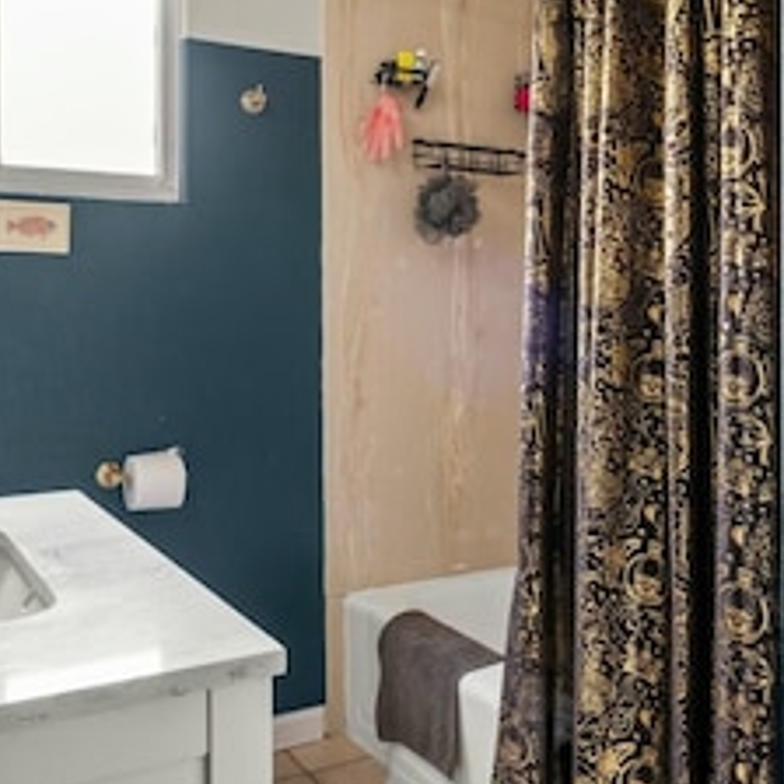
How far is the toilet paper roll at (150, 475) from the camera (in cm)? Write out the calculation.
Opposite edges: (120, 478), (188, 478)
True size ≈ 17.0 cm
Size in pixels = 188 - 120 = 68 px
Focal length ≈ 950 px
Distance from the camera = focal length × true size / size in pixels = 950 × 17.0 / 68 = 237.5 cm
